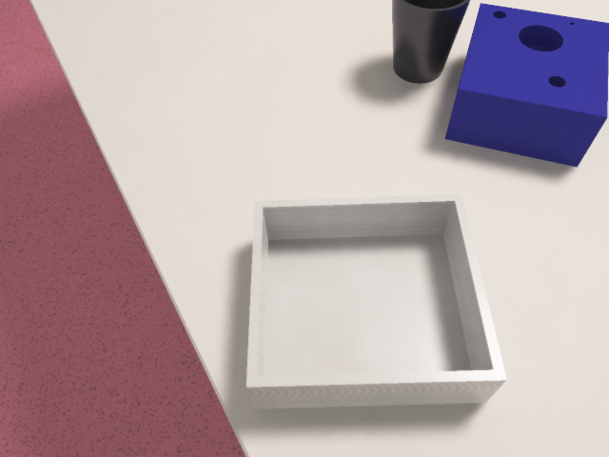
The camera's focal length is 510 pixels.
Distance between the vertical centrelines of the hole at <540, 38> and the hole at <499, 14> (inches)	2 inches
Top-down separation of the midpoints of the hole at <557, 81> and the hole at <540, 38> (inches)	2 inches
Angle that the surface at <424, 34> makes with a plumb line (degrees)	7 degrees
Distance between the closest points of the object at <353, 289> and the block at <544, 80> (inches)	4 inches
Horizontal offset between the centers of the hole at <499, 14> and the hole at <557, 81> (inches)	4 inches
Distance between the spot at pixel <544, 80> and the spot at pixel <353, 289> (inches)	10 inches
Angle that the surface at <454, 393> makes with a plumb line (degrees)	0 degrees
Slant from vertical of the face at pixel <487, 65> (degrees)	90 degrees
